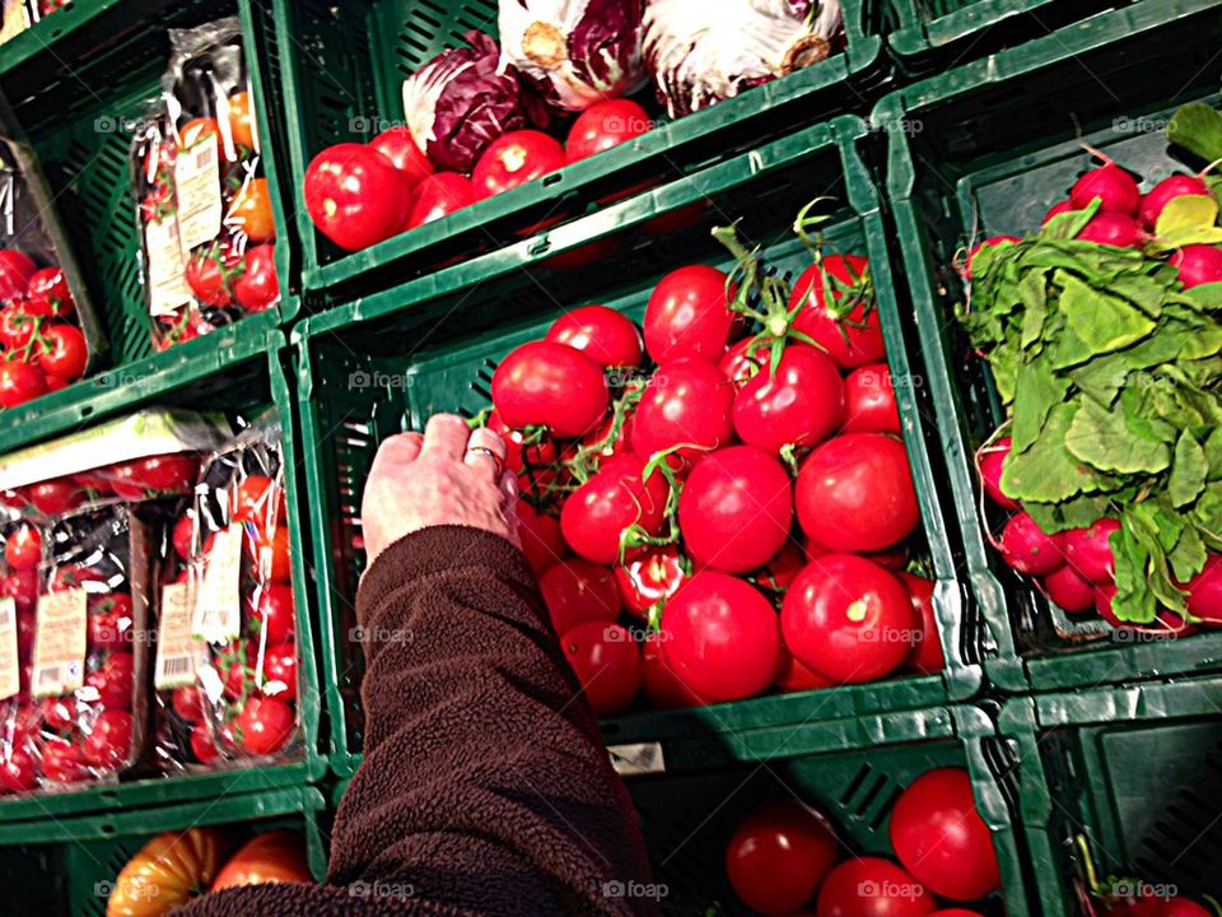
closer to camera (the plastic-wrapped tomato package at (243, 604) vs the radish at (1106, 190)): the radish
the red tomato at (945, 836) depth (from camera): 68 cm
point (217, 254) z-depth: 95 cm
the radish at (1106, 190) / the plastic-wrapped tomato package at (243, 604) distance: 58 cm
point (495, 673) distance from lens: 54 cm
